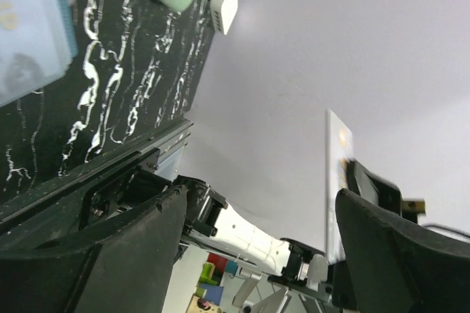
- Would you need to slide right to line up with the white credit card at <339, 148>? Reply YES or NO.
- YES
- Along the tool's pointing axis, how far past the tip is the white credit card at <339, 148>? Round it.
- Close to 4 cm.
